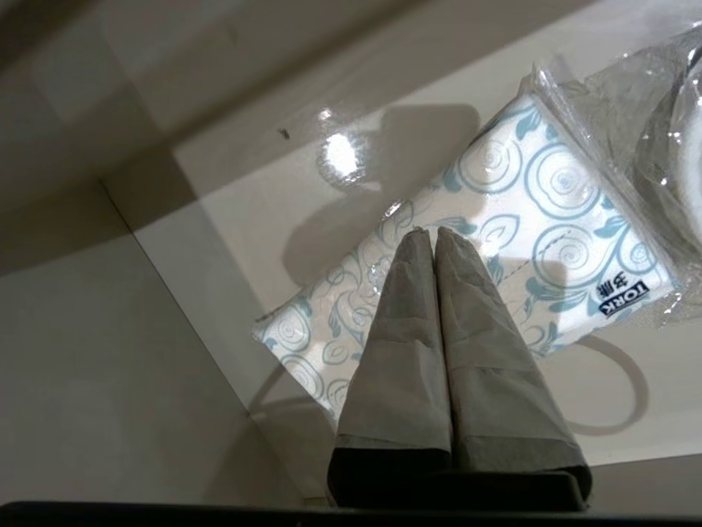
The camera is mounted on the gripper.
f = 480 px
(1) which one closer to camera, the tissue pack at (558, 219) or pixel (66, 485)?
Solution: The tissue pack at (558, 219)
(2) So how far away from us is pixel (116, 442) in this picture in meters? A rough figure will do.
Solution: 0.28 m
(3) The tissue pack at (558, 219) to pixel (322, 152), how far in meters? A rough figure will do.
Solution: 0.12 m
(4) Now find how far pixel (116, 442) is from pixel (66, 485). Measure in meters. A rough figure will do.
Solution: 0.03 m
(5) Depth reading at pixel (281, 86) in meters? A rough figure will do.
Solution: 0.24 m
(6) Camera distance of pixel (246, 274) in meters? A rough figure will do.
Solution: 0.30 m
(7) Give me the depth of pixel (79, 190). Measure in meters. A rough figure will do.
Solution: 0.29 m
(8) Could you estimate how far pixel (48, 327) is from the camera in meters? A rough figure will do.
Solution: 0.26 m
